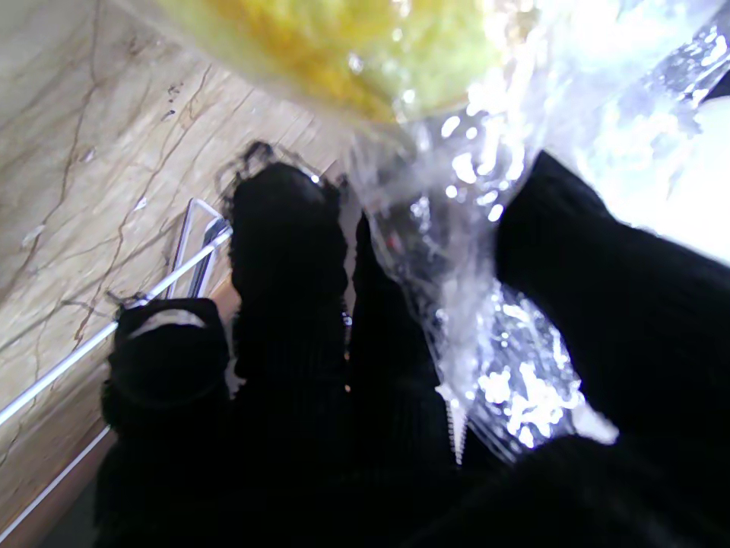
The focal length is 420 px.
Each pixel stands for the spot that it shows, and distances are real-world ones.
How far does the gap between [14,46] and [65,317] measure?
15.7 cm

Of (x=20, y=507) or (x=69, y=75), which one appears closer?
(x=69, y=75)

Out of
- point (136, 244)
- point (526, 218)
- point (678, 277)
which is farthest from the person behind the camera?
point (136, 244)

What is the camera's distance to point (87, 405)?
1.162 ft

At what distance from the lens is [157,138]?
0.181m

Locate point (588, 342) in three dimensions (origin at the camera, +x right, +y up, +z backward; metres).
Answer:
(0.036, -0.011, -0.066)

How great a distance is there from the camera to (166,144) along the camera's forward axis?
0.190 m

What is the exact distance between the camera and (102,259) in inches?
8.28

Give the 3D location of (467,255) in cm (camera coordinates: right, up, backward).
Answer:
(2.2, 0.4, -9.0)

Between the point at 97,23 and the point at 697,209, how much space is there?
81.2 cm

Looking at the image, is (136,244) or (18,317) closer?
(18,317)

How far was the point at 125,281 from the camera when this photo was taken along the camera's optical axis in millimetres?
253

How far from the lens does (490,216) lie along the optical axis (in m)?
0.087

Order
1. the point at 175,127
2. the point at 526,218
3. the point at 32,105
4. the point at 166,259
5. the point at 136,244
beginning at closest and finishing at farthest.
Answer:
the point at 526,218
the point at 32,105
the point at 175,127
the point at 136,244
the point at 166,259

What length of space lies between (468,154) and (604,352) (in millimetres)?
45

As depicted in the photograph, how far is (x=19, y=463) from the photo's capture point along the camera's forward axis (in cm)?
30.6

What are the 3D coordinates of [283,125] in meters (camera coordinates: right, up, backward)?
(-0.059, 0.108, -0.301)

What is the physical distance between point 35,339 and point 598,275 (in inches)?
9.81

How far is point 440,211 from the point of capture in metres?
0.087

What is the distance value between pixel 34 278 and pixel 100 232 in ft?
0.109

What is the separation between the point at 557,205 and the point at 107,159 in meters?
0.164

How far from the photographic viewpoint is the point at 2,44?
0.099 meters

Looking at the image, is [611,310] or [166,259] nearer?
[611,310]
